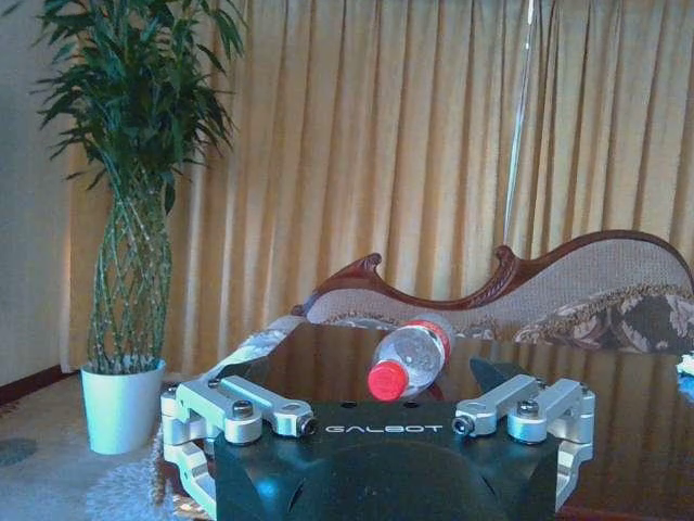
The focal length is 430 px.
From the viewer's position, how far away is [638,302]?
61.00 inches

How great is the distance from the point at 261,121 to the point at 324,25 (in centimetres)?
62.8

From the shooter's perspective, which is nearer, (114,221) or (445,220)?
(114,221)

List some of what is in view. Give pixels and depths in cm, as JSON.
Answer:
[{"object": "bottle", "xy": [410, 356], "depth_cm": 41.8}]

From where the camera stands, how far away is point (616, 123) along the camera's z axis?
2.307 metres

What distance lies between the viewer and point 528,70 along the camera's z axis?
7.510 ft

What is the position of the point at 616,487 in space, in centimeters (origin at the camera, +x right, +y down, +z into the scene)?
(18.5, 15.3, 29.3)

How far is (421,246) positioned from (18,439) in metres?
2.083

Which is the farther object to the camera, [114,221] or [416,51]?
[416,51]

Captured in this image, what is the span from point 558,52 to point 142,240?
91.58 inches

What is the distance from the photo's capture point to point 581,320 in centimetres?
157.4

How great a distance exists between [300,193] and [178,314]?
0.996 metres

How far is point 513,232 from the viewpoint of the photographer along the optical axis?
2.317m

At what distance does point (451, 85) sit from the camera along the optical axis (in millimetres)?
2320

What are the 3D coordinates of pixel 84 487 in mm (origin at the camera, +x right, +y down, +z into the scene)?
(-957, 799, 1529)

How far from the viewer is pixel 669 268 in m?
1.743

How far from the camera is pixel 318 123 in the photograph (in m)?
2.380
